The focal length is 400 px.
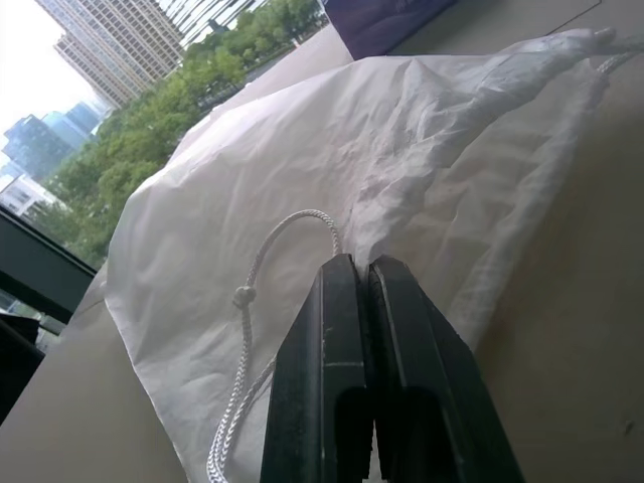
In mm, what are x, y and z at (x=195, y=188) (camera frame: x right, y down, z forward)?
(-61, -26, 194)

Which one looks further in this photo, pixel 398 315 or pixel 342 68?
pixel 342 68

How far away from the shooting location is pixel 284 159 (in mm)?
165

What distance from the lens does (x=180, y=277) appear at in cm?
18.4

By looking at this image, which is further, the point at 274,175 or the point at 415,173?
the point at 274,175

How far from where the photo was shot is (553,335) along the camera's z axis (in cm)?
10.4

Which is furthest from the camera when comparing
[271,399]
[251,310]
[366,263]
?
[251,310]

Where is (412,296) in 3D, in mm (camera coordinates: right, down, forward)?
(16, 10, 73)

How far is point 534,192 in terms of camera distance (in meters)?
0.106

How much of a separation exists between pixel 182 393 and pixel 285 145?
0.347ft

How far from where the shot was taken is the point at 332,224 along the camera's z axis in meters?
0.130

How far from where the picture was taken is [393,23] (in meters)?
0.325

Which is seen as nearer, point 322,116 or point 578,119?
point 578,119

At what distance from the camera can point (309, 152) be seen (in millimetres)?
160

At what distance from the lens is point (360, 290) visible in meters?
0.080

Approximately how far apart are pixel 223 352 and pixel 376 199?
0.085 meters

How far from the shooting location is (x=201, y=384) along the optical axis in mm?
142

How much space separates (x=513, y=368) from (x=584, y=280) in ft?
0.103

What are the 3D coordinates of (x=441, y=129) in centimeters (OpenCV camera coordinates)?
(3.1, -3.0, 10.3)

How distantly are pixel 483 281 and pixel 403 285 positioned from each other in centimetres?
3.6

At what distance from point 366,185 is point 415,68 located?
0.060 m

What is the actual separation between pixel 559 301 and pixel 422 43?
0.923 feet

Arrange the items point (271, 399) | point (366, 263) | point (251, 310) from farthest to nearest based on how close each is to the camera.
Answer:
point (251, 310)
point (366, 263)
point (271, 399)
